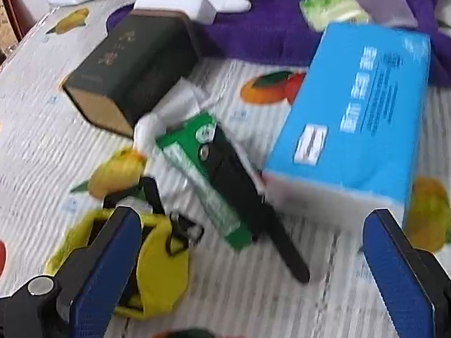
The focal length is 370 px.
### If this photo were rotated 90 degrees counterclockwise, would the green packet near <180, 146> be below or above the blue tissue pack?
below

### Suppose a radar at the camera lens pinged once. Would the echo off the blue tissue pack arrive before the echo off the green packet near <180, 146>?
yes

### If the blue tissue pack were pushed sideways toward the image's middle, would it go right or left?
left

